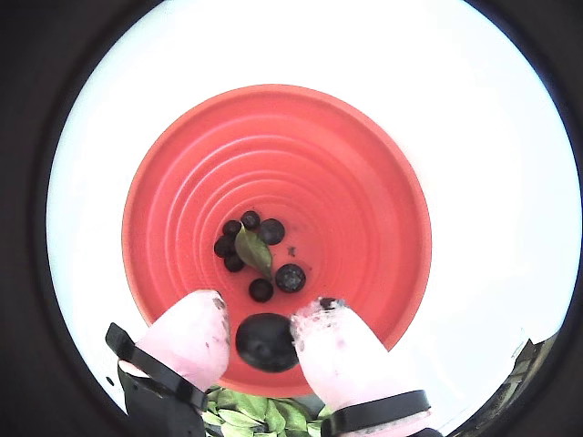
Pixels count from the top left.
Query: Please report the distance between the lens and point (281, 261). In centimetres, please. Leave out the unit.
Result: 21.8
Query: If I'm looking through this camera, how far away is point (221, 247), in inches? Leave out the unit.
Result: 8.3
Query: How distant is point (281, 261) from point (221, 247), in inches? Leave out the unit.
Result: 1.6
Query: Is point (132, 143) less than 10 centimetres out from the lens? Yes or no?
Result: No
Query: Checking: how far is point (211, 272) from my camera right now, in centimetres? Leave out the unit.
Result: 21.0
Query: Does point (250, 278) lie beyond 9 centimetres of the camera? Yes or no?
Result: Yes
